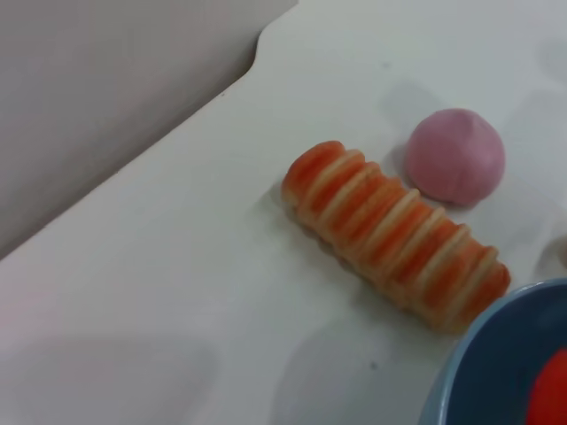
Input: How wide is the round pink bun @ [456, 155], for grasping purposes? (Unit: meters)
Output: About 0.064 m
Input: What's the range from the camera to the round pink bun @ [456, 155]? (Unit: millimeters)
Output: About 337 mm
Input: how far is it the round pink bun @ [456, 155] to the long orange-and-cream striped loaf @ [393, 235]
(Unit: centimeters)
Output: About 7.5 cm
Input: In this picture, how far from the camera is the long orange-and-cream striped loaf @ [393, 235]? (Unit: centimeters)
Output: About 30.2 cm
